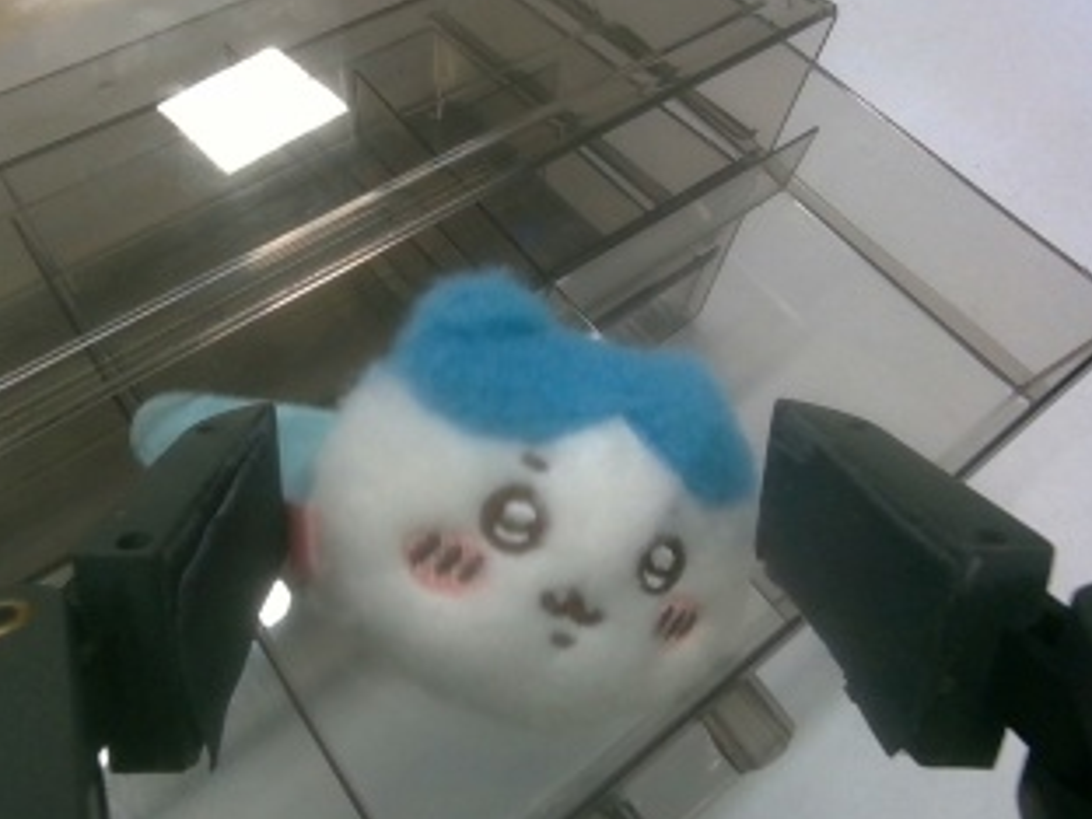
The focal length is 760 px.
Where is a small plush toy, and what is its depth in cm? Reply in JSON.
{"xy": [516, 481], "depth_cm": 8.0}
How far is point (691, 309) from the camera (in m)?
0.240
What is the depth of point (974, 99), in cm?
29.9
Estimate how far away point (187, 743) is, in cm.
7.0
